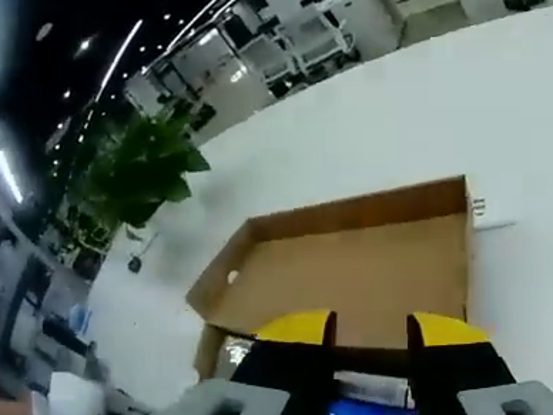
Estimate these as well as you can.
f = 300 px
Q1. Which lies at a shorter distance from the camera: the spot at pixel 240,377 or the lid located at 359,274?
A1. The spot at pixel 240,377

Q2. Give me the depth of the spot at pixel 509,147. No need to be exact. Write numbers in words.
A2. Twelve inches

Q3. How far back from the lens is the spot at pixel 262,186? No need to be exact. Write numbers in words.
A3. Twenty-seven inches

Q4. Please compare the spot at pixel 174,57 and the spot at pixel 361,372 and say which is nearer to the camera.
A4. The spot at pixel 361,372

